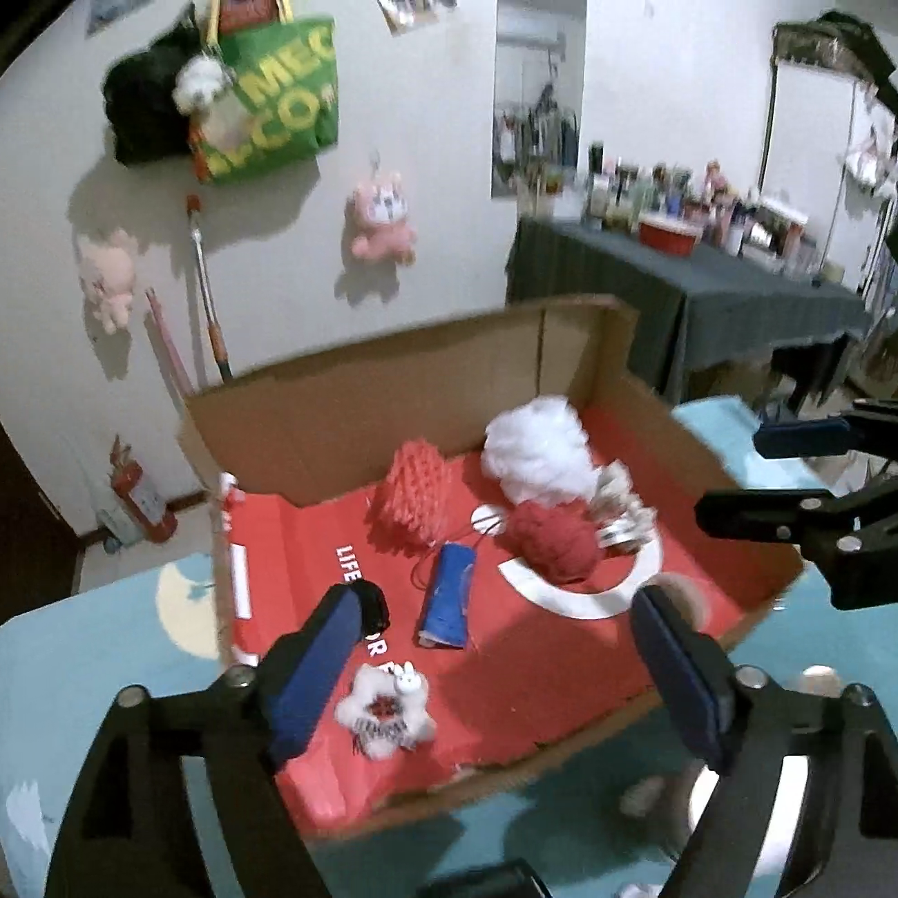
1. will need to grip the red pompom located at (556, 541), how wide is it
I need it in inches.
2.3
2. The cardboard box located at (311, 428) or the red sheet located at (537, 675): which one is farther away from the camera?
cardboard box
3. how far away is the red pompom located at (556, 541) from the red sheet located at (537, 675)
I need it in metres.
0.092
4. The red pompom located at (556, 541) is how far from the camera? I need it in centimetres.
28.8
